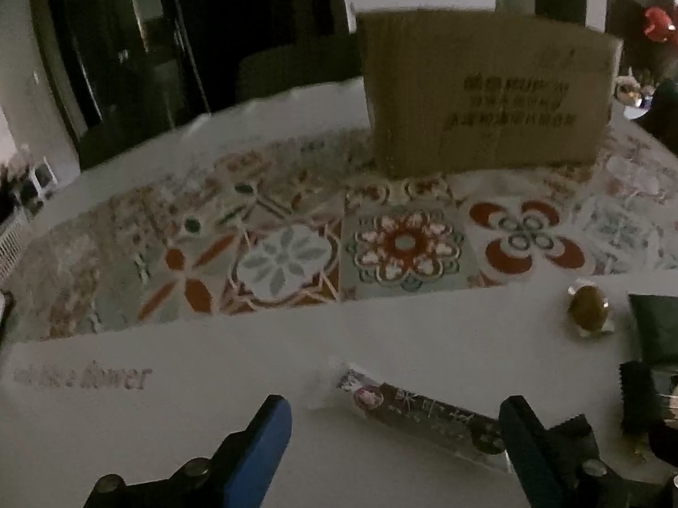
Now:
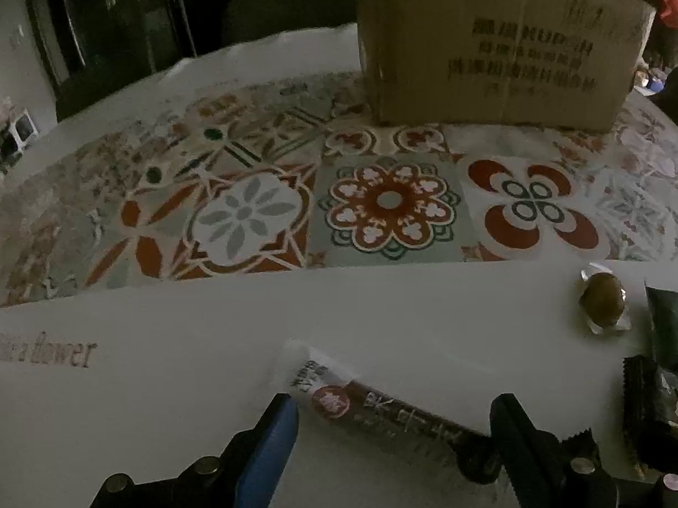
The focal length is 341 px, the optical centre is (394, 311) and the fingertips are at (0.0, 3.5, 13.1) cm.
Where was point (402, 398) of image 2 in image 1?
[424, 395]
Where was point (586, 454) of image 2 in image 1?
[594, 451]
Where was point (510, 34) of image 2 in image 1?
[495, 87]
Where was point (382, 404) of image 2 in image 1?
[409, 397]
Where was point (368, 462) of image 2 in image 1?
[398, 444]
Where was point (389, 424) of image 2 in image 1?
[416, 411]
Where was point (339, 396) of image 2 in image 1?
[374, 393]
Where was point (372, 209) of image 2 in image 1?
[391, 250]
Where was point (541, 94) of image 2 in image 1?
[528, 136]
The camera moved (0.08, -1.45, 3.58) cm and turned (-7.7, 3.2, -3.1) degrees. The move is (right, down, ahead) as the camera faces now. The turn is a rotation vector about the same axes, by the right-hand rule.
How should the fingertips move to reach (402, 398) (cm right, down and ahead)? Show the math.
Match in image 1: (424, 395)
Lens distortion: small
Without the rotation = (424, 395) rotated by (7.7, -3.2, 3.1) degrees = (401, 348)
Parallax in y = 348 - 398 = -50 px
Pixels from centre = 348 - 311 = 37 px
Depth = (focal length * move down - pixels from centre * move ahead) / parallax = (341 * (-1.45) - 37 * 3.58) / (-50) = (-494.45 - 132.46) / (-50) = -626.91 / (-50) = 12.5 cm
Right of the camera = (x - centre x) * depth / focal length = (402 - 394) * 12.5 / 341 = 0.3 cm
Down from the camera = (y - centre y) * depth / focal length = (398 - 311) * 12.5 / 341 = 3.2 cm
Offset = (right, down, depth) - fingertips = (0.3, 3.2, 12.5) - (0.0, 3.5, 13.1) = (0.3, -0.3, -0.6) cm
Between the fingers? yes
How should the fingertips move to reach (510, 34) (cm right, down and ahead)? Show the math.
Match in image 1: (495, 87)
Lens distortion: too large to triangulate
Depth: about 16.7 cm
Right of the camera: about 8.0 cm
Down from the camera: about -19.2 cm
Offset = (right, down, depth) - fingertips = (8.0, -19.2, 16.7) - (0.0, 3.5, 13.1) = (8.0, -22.7, 3.6) cm
Between the fingers? no
